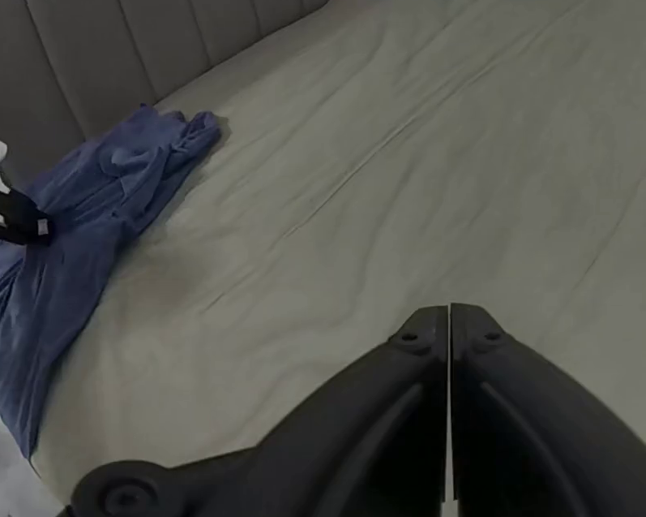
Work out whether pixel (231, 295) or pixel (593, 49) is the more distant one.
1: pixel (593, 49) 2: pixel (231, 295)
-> 1: pixel (593, 49)
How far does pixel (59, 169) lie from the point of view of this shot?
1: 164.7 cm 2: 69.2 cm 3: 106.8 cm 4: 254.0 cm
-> 2: 69.2 cm
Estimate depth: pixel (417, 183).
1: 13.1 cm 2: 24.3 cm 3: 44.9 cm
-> 3: 44.9 cm
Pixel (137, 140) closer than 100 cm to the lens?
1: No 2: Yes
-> 2: Yes
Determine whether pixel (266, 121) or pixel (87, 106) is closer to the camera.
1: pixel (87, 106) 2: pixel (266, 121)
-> 2: pixel (266, 121)
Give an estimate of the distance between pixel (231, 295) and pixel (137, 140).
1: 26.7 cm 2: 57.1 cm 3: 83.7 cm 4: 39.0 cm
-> 4: 39.0 cm
